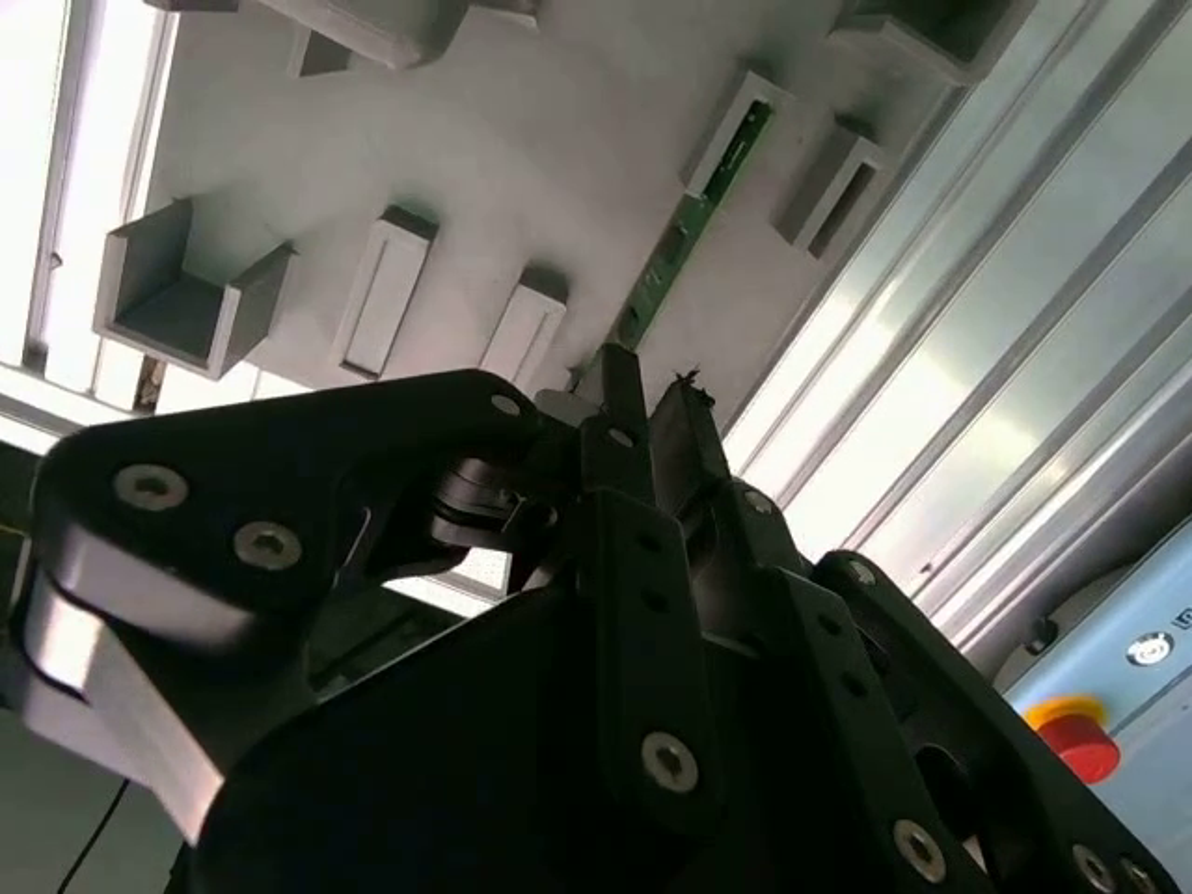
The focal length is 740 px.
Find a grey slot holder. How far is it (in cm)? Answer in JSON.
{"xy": [958, 38], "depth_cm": 18.3}
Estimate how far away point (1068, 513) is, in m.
0.301
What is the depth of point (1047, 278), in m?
0.252
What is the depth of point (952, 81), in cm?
18.3
